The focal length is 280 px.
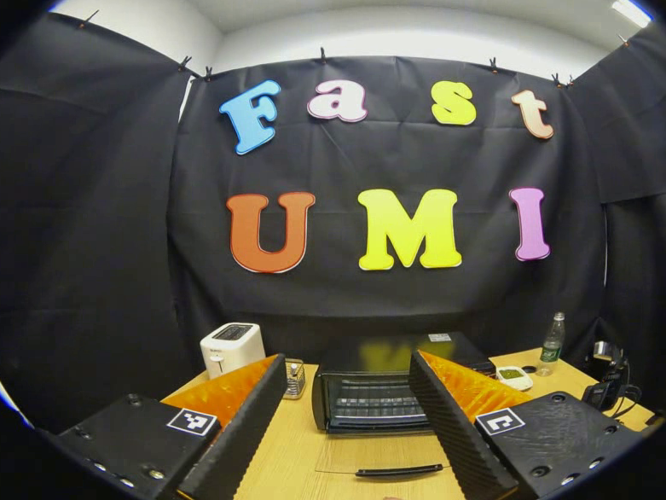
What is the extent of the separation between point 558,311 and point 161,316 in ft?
4.756

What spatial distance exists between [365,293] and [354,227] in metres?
0.247

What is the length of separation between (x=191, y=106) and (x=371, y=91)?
0.783m

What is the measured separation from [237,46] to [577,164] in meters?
1.836

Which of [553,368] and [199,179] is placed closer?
[553,368]

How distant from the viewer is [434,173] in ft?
2.925

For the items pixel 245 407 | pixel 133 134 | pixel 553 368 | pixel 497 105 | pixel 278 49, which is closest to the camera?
pixel 245 407

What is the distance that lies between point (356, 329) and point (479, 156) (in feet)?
2.737

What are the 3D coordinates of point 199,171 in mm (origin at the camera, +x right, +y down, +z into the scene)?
(-515, -331, 918)

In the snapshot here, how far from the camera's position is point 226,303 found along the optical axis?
2.932 feet

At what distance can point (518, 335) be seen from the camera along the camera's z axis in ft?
2.539

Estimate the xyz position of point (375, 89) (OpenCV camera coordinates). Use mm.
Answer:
(163, -742, 921)

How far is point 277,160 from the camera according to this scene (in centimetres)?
94.0

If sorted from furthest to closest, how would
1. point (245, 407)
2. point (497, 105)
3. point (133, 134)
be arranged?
1. point (497, 105)
2. point (133, 134)
3. point (245, 407)

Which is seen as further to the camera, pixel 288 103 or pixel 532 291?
pixel 288 103

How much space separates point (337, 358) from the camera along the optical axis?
500 mm

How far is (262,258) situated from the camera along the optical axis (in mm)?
899

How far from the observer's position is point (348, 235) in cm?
88.1

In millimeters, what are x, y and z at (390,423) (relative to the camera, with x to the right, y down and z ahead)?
(109, 408, 446)

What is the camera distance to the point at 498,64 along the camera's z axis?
87.6 centimetres

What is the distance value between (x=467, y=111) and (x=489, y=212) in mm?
504

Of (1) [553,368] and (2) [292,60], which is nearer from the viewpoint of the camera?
(1) [553,368]

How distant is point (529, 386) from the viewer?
48.2 cm
